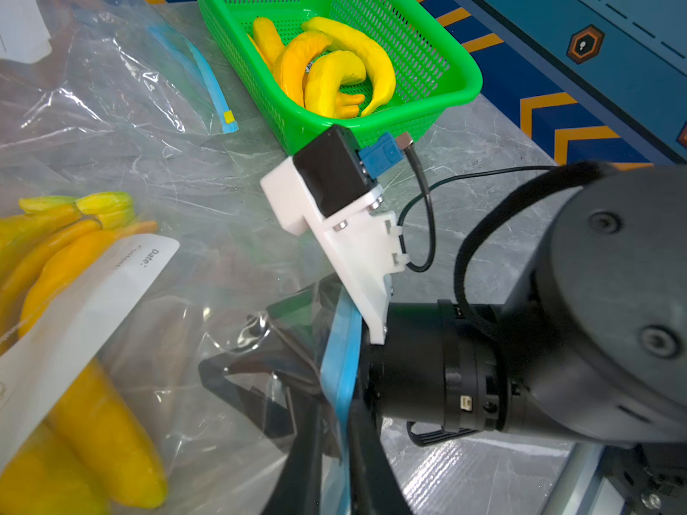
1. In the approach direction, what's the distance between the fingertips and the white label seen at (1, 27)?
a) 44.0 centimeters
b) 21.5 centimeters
b
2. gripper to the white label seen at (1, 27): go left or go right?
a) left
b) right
a
